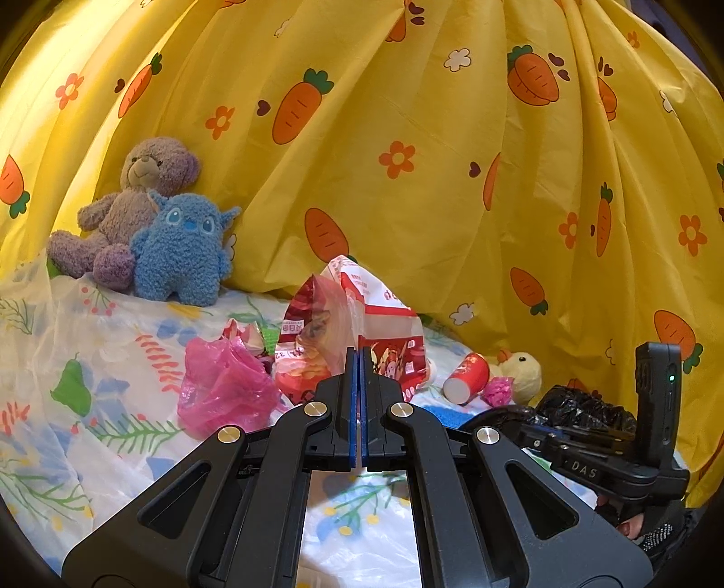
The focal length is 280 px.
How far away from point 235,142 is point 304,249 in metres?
0.27

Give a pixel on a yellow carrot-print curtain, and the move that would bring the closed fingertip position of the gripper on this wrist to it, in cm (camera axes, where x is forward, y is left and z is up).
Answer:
(430, 136), offset (35.3, -14.6, 34.2)

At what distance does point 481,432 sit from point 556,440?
0.471ft

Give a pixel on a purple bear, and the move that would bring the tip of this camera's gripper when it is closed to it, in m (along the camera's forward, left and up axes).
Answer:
[131, 204], offset (0.276, 0.468, 0.209)

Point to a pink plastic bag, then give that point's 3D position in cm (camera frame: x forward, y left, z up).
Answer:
(222,385), at (19.8, 11.2, -8.0)

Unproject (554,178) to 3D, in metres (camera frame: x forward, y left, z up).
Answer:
(0.492, -0.464, 0.259)

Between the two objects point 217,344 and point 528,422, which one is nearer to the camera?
point 528,422

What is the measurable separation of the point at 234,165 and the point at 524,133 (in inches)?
27.02

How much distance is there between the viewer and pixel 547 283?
23.94 inches

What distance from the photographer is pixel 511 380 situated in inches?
18.83

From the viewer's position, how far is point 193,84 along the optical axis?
418 mm

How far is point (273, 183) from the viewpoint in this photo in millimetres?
442

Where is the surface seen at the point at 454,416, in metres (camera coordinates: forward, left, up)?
(0.368, -0.146, -0.195)

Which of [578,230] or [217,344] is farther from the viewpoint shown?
[578,230]

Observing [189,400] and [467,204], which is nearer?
[189,400]

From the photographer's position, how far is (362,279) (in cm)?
17.2

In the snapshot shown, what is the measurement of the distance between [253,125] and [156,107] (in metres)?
0.30

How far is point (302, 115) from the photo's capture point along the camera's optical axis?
0.47 metres

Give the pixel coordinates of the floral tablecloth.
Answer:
(68, 362)

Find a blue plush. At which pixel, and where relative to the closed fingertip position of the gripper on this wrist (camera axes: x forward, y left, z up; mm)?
[181, 249], offset (257, 293, 100)

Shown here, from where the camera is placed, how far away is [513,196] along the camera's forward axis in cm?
59.4

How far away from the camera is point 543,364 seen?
0.67 meters
